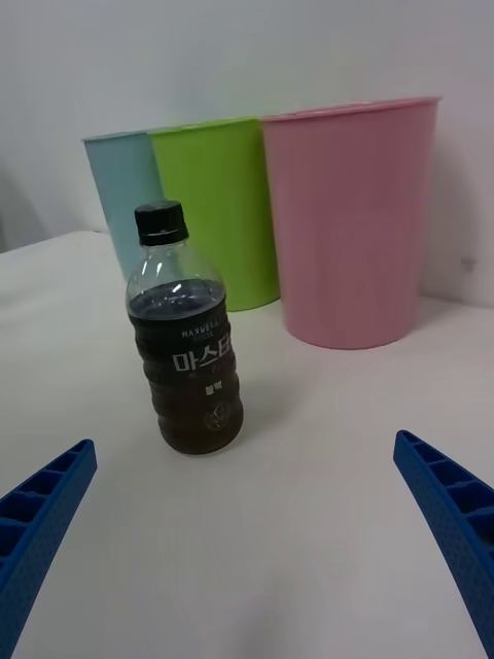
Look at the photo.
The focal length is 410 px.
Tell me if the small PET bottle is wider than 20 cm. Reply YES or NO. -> NO
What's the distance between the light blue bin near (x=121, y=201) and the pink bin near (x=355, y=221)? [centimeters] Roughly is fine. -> 37 cm
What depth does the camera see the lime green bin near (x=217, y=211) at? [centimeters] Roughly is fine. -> 47 cm
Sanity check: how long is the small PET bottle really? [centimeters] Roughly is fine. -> 19 cm
